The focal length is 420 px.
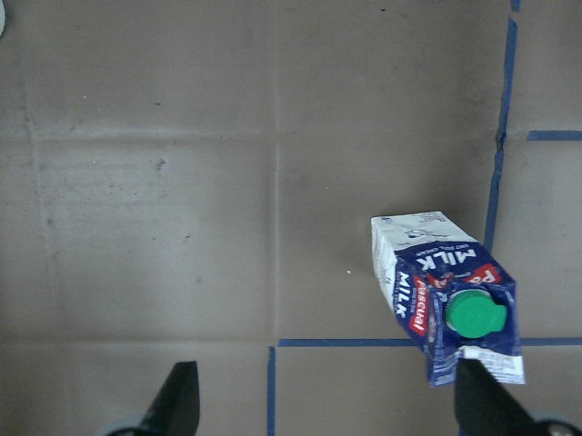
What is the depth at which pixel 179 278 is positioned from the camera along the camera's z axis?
46.9 centimetres

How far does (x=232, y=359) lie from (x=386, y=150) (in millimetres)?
295

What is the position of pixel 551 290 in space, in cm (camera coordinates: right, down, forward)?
(29.1, 7.9, 47.2)

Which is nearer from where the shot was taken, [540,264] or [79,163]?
[79,163]

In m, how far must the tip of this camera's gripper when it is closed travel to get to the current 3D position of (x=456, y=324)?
0.152

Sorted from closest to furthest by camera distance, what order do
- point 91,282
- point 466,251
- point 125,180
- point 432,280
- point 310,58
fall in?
point 432,280
point 466,251
point 310,58
point 125,180
point 91,282

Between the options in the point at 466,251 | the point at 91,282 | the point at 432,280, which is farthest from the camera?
the point at 91,282

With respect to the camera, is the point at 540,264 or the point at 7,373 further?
the point at 7,373

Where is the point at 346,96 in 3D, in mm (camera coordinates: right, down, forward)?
(54, -122, 420)

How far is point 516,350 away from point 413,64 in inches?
10.83

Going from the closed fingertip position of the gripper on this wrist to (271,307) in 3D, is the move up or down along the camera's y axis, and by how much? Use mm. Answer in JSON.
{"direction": "down", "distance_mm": 42}

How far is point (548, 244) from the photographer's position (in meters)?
0.459

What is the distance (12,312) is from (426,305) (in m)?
0.452

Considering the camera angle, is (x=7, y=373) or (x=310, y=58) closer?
(x=310, y=58)

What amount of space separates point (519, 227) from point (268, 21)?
0.337 m

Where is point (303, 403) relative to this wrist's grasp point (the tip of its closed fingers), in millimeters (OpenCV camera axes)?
(1, 165, 349)

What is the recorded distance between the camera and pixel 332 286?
0.472m

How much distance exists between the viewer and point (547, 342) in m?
0.488

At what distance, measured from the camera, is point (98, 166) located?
437 mm

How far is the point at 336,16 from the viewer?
0.402m

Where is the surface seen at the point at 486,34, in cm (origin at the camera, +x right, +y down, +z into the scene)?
(18.8, -17.9, 40.6)

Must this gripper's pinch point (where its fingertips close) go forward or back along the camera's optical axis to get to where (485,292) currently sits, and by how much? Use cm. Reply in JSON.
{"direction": "forward", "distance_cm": 12.0}

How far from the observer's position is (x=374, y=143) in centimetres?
43.2

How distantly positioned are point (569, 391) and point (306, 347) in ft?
1.059

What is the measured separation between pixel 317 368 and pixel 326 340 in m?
0.038

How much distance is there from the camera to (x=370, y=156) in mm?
435

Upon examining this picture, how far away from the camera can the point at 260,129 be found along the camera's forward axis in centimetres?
42.8
